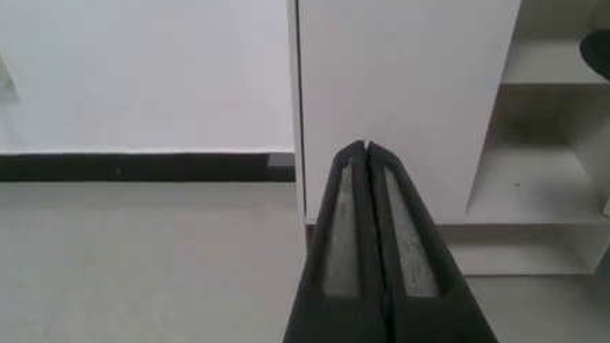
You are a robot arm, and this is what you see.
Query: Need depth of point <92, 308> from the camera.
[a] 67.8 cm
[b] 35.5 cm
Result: a
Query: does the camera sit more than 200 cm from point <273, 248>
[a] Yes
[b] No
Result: b
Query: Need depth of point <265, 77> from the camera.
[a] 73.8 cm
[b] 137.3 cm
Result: a
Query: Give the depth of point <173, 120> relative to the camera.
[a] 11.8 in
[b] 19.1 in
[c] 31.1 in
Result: c
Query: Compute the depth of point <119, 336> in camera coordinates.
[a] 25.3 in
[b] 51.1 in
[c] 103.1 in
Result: a
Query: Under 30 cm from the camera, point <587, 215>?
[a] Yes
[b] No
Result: b
